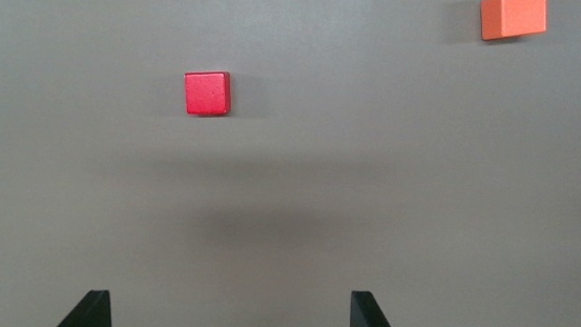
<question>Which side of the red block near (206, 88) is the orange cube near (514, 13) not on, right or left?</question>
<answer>left</answer>
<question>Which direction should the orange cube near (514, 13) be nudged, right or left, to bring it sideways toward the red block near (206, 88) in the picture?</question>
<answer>left</answer>
